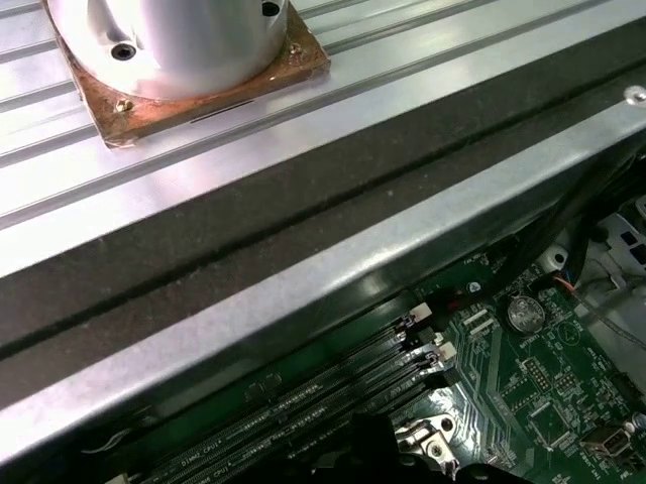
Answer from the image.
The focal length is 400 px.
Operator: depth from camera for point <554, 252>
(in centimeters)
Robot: 24.1 cm
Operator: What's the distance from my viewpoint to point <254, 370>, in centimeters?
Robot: 18.4 cm
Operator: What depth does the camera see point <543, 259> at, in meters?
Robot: 0.240 m
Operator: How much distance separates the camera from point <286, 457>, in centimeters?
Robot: 17.2 cm
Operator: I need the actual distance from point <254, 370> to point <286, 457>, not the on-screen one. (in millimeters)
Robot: 39 mm
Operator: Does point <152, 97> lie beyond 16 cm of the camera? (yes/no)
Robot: yes
